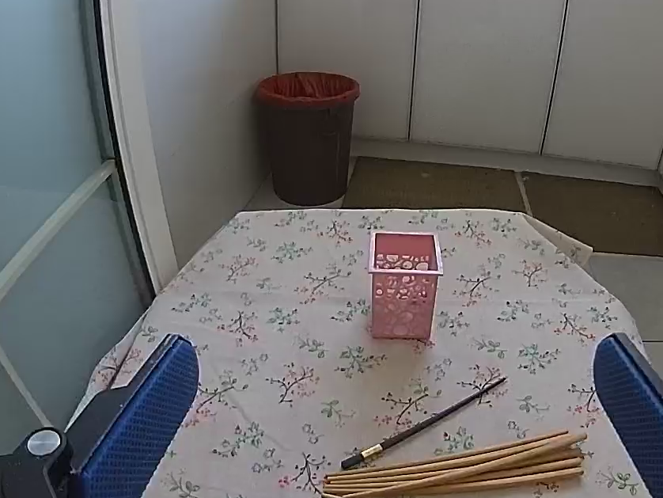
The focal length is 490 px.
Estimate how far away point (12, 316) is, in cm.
31.7
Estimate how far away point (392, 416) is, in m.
0.45
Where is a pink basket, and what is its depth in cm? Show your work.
Location: (396, 307)
Opposite edges: (402, 337), (407, 232)
Size in pixels = sqrt((407 - 402)**2 + (337 - 232)**2) = 105 px
Physical size ~ 12.0 cm
Distance from the camera = focal length * physical size / size in pixels = 490 * 12.0 / 105 = 56.0 cm
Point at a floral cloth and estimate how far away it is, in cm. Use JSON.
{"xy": [300, 389], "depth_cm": 47.3}
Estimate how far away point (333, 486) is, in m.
0.38
